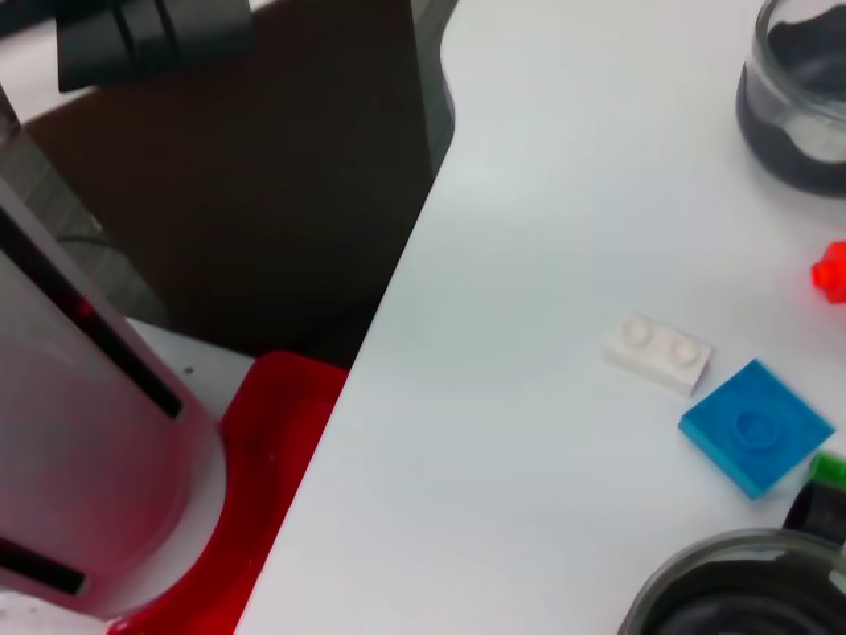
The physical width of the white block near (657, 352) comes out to 0.020 m.
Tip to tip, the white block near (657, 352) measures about 0.032 m.
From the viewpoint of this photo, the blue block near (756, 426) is 0.253 m away.
